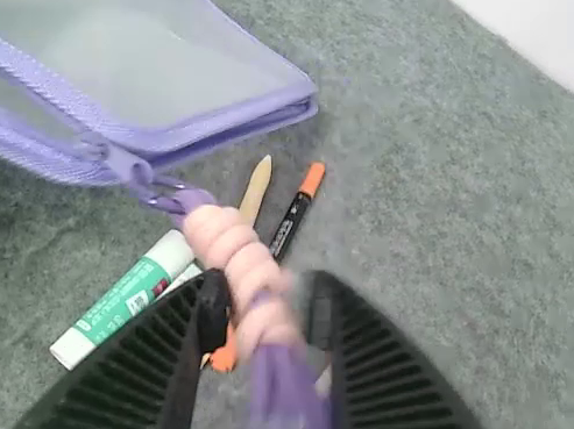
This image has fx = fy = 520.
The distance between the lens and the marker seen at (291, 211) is 0.315 m.
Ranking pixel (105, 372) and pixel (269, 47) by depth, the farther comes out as pixel (269, 47).
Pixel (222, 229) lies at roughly 0.143 m from the camera.
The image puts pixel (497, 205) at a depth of 0.379 m.
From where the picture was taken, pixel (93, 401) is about 0.086 m away.
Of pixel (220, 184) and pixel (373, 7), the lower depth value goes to pixel (220, 184).
